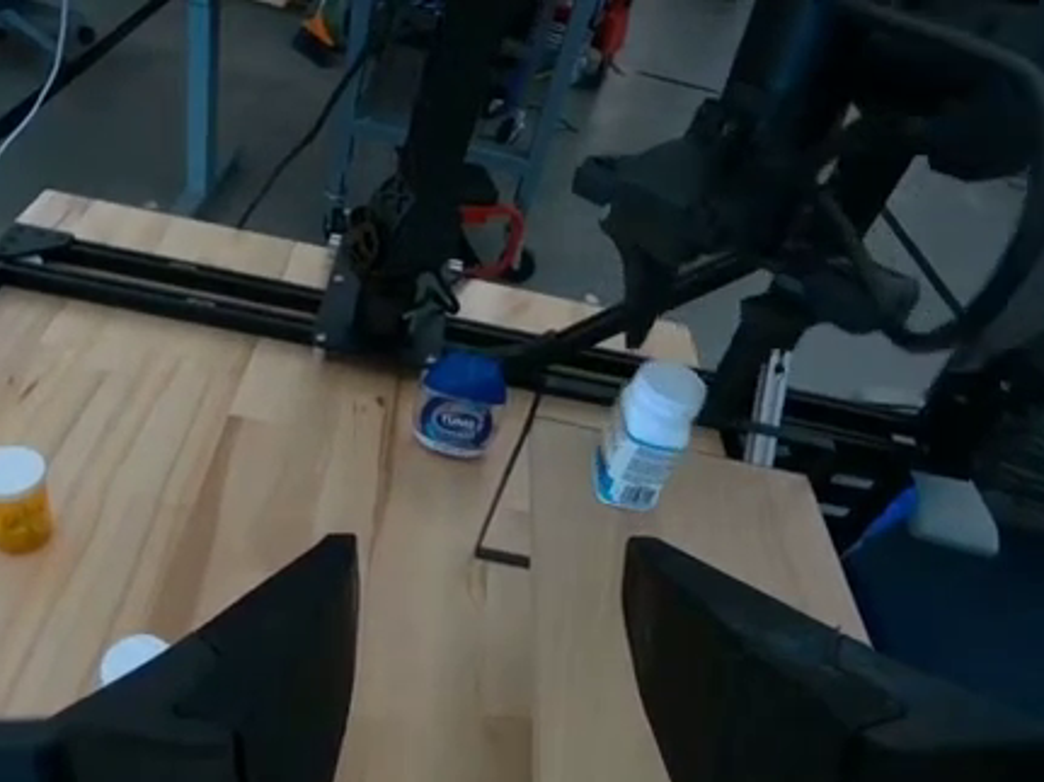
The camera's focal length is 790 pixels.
From this photo, how wide is the blue-capped bottle located at (x=461, y=403)? Use a full sentence.
The real-world width of the blue-capped bottle located at (x=461, y=403) is close to 6.8 centimeters.

Determine the physical width of the small white bottle located at (x=655, y=412). Use a full sentence.
The true width of the small white bottle located at (x=655, y=412) is 4.7 centimeters.

From the small white bottle located at (x=655, y=412), how far is the blue-capped bottle located at (x=461, y=403)? Use a full sentence.
The actual distance between the small white bottle located at (x=655, y=412) and the blue-capped bottle located at (x=461, y=403) is close to 23.3 centimeters.

I want to know how far the blue-capped bottle located at (x=461, y=403) is from the camera. Use a full sentence.
The blue-capped bottle located at (x=461, y=403) lies at roughly 65.4 centimeters from the camera.

Need to know how long the small white bottle located at (x=655, y=412) is before moving on. Use a full sentence.
Tip to tip, the small white bottle located at (x=655, y=412) measures about 9.1 centimeters.

how far away is the white cap located at (x=8, y=468) from the camera in this shot
Use a full sentence.
The white cap located at (x=8, y=468) is at a depth of 51.4 centimeters.

